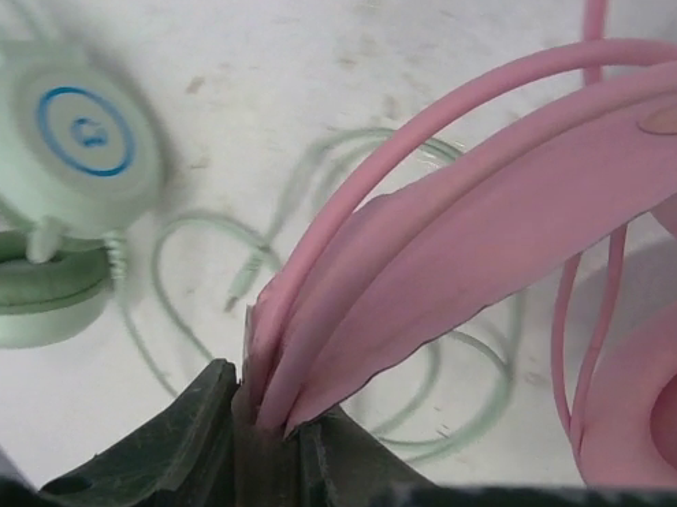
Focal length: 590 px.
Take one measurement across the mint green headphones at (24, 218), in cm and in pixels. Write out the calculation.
True span ≈ 16.3 cm
Edge pixels: (5, 41), (39, 345)
Apparent span = √((39 - 5)² + (345 - 41)²) = 306 px
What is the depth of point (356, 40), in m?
0.279
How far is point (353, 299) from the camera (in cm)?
10.7
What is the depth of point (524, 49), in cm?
25.0
